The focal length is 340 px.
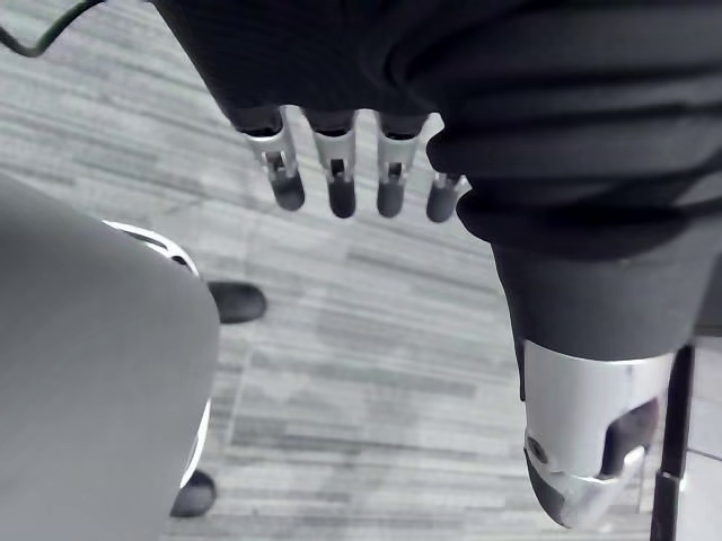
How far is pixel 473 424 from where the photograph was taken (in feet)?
2.375

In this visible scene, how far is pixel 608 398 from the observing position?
0.068m

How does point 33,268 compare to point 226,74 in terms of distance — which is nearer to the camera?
point 226,74

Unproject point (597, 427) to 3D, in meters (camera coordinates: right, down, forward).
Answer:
(0.048, 0.031, 0.073)

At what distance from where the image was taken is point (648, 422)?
6.9 cm

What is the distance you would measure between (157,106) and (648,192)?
700 millimetres

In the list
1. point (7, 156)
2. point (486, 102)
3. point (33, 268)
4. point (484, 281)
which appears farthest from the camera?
point (484, 281)

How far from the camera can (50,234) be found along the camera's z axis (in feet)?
0.409

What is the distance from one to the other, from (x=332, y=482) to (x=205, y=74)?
0.684 m

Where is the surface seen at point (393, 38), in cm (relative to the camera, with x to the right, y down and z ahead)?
(0.3, -3.9, 5.5)

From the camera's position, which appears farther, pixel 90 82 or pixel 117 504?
pixel 90 82

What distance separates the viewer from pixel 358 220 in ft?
2.198

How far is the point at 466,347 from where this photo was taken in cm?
73.2

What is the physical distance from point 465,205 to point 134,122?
0.667 meters

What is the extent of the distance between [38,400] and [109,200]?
1.770 feet

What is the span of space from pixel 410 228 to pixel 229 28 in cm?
65.5

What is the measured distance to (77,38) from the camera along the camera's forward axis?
53.0 cm

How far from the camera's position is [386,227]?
2.257 feet

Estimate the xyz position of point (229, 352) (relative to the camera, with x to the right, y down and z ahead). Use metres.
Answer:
(-0.239, 0.122, 0.578)

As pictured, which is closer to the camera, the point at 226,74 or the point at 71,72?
the point at 226,74

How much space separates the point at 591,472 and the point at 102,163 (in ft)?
2.256

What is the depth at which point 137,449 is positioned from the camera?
152 mm

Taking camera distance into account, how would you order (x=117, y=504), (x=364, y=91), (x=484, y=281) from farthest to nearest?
(x=484, y=281), (x=117, y=504), (x=364, y=91)
